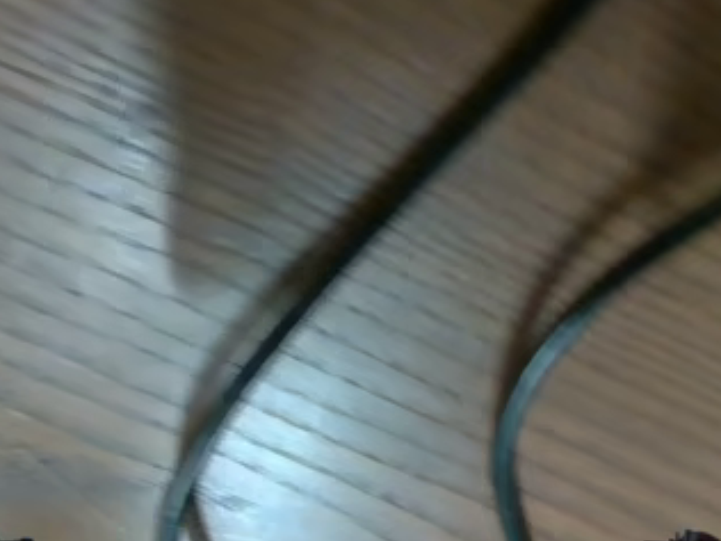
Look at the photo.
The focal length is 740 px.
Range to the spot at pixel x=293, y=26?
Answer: ~11.7 centimeters
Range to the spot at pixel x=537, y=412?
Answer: ~14.7 centimeters
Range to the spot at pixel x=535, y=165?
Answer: ~12.6 centimeters
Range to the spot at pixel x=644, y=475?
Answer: ~15.5 centimeters
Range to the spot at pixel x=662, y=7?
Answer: ~11.6 centimeters
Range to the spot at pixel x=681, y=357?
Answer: ~14.2 centimeters
